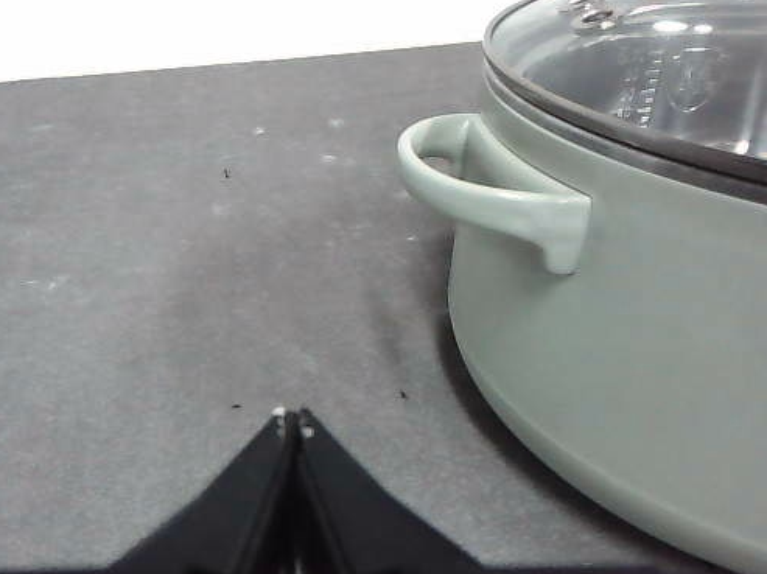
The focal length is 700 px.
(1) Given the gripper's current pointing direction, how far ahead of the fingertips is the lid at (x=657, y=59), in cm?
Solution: About 21.4 centimeters.
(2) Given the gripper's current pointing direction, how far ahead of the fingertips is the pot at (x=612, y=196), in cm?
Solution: About 7.0 centimeters.
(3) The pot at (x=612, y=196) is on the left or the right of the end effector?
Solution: right
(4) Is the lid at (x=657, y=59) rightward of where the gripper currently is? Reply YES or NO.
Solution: YES.
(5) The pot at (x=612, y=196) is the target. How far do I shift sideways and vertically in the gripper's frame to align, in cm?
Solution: 8.4 centimeters right and 2.9 centimeters up.
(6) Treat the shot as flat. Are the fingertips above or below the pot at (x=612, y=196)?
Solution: Below.
